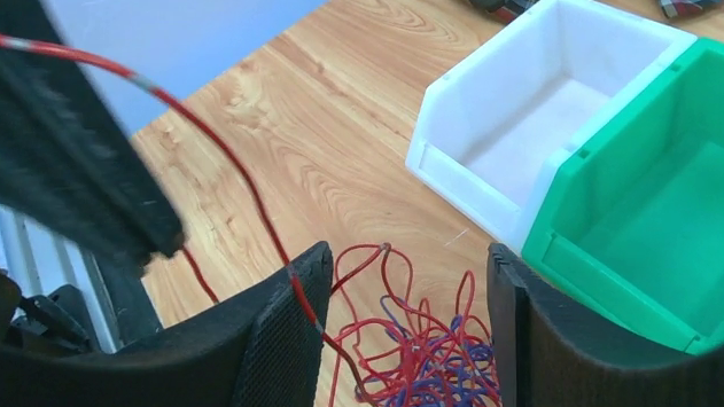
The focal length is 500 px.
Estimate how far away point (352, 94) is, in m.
0.501
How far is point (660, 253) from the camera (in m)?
0.320
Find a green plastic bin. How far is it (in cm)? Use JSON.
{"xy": [700, 195], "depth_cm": 33.7}
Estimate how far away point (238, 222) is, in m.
0.432
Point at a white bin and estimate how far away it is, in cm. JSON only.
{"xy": [530, 94], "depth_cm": 42.7}
